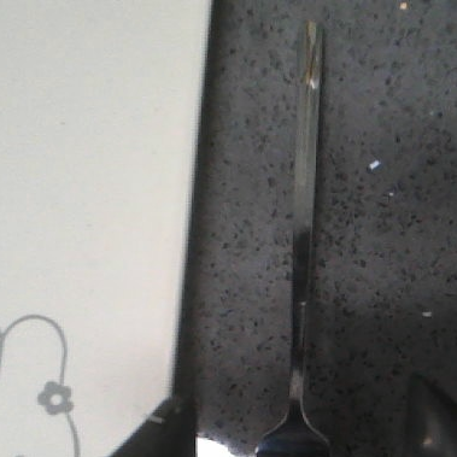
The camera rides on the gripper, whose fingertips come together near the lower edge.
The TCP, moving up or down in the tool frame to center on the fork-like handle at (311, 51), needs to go 7.1 cm up.
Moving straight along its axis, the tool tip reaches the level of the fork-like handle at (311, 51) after 12.9 cm.
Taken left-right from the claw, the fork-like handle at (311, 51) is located 0.3 cm to the right.
